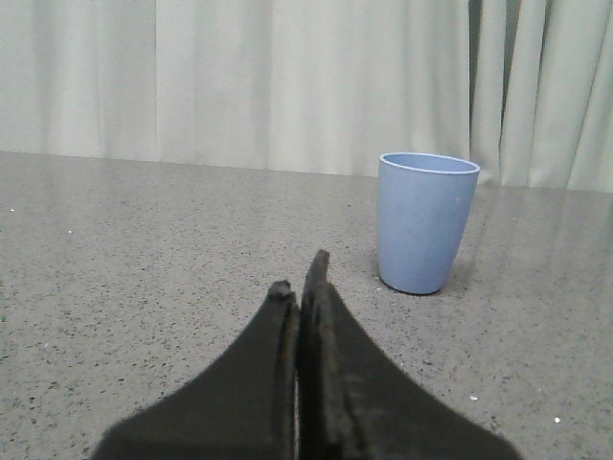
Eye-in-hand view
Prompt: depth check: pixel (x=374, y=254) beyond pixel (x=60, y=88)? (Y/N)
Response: N

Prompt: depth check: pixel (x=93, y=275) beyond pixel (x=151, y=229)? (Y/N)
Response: N

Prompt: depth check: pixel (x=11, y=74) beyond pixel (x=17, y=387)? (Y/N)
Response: Y

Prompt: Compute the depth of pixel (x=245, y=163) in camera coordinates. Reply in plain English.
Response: Depth: 798 millimetres.

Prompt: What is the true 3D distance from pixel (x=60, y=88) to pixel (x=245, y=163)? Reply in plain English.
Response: 309 millimetres

